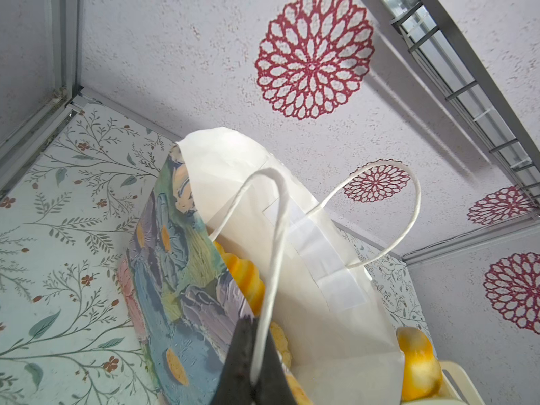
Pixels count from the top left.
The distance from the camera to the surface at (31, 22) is 30 centimetres.
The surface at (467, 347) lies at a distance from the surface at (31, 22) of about 127 centimetres.
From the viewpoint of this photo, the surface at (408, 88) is 47 centimetres away.
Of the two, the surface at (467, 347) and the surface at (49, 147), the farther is the surface at (467, 347).
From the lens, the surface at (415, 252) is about 97 centimetres away.
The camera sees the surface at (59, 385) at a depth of 24 centimetres.
